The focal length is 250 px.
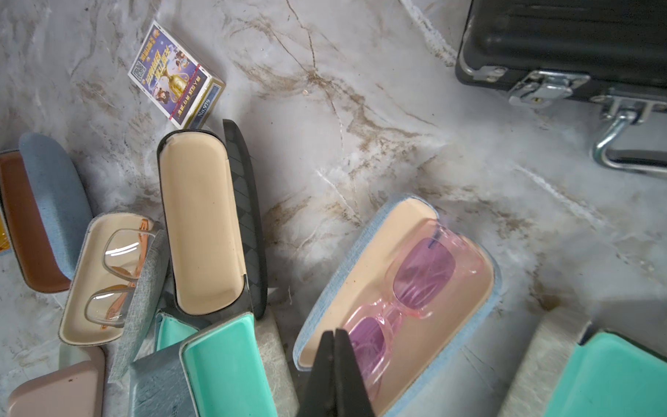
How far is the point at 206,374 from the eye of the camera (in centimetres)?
22.5

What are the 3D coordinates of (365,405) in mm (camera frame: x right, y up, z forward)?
(8, -46, 63)

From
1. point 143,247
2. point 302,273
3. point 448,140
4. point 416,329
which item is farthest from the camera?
point 143,247

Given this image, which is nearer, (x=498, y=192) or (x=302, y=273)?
(x=498, y=192)

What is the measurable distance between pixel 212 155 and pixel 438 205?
0.647 ft

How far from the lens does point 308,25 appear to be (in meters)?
0.22

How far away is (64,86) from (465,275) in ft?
1.58

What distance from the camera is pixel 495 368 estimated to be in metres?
0.20

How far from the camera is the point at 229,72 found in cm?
24.3

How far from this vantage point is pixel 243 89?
0.24 meters

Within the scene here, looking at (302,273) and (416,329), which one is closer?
(416,329)

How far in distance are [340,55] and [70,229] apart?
0.34 metres

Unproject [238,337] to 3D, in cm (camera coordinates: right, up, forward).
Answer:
(-9.2, -11.6, 24.3)

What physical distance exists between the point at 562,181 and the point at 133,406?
365 mm

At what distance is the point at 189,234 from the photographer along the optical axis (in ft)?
0.72

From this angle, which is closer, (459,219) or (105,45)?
(459,219)

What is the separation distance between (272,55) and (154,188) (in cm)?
19.2

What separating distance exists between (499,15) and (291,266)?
22.8 cm

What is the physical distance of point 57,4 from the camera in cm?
29.7

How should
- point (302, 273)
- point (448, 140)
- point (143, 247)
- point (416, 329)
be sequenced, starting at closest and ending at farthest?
point (416, 329)
point (448, 140)
point (302, 273)
point (143, 247)

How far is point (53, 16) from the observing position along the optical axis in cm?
30.1

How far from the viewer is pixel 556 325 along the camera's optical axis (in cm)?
14.3

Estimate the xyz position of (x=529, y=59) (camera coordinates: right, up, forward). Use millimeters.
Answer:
(108, 76, 133)
